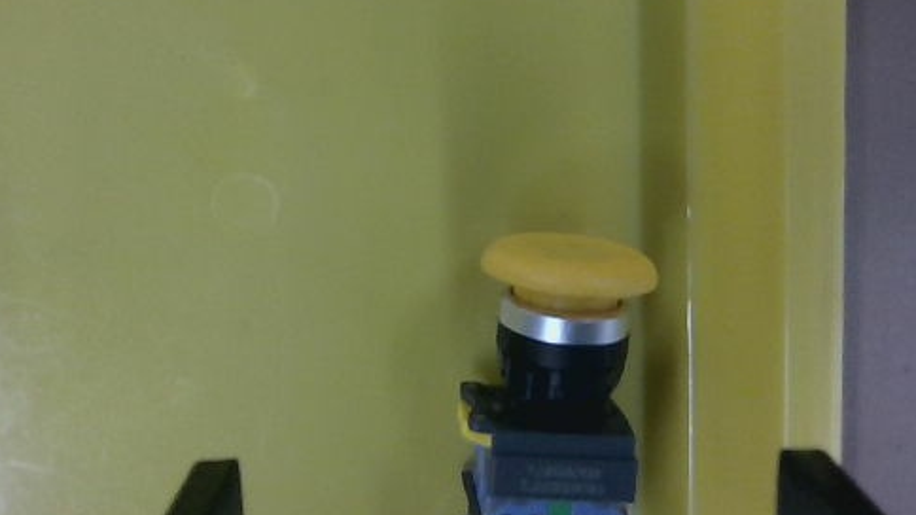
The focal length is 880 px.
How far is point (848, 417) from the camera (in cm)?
22.4
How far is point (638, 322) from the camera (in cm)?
21.7
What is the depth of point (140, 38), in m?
0.20
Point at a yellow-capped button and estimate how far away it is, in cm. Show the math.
Pixel: (559, 271)
Opposite edges: (482, 267), (658, 282)
Apparent size = √((658 − 482)² + (282 − 267)²) = 177 px
True size ≈ 3.8 cm
Distance from the camera = focal length × true size / apparent size = 880 × 3.8 / 177 = 18.9 cm
